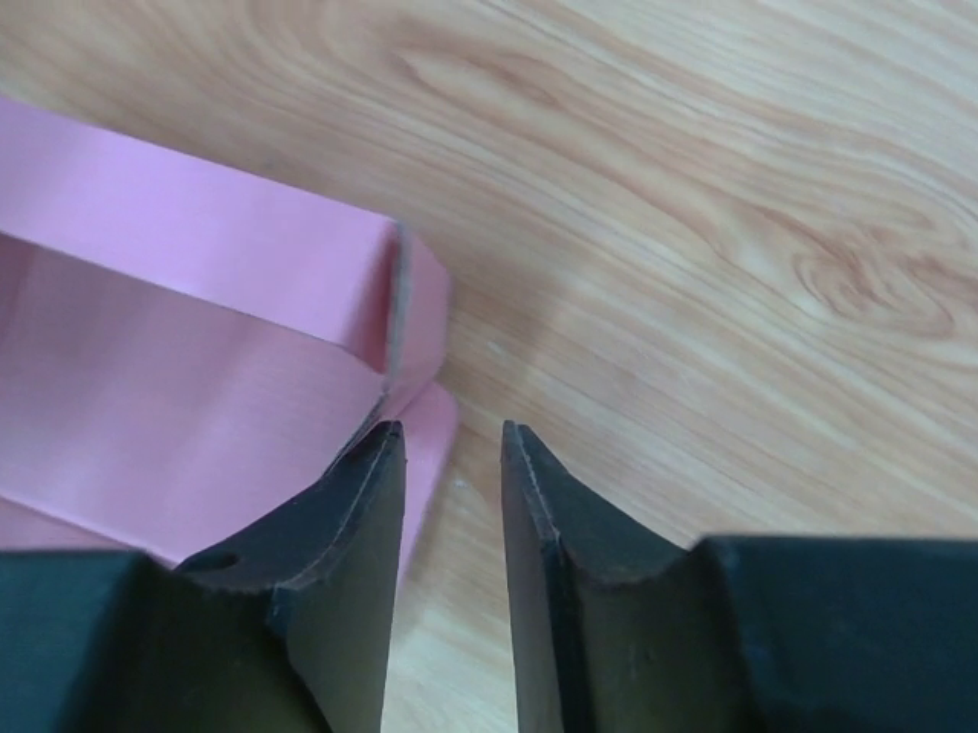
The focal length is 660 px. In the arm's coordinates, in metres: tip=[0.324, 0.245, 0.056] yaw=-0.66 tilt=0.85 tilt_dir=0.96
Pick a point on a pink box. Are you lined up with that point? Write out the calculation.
Pink box: at (194, 324)
Spot straight below the gripper: (441, 421)
Offset right in the image: about -0.073 m
Offset up in the image: about 0.028 m
Image right, in the arm's axes = (cos(yaw), sin(yaw)) = (cos(-0.66), sin(-0.66)) = (0.790, -0.613)
Image up, in the arm's axes = (-sin(yaw), cos(yaw)) = (0.613, 0.790)
Move = offset right * image right + offset up * image up = -0.073 * (0.790, -0.613) + 0.028 * (0.613, 0.790) = (-0.041, 0.067) m
Goal = tip + move = (0.324, 0.245) + (-0.041, 0.067) = (0.283, 0.312) m
Length of the move = sqrt((-0.041)^2 + 0.067^2) = 0.079 m
Lined up (within 0.02 m)? 0.079 >= 0.02, so no
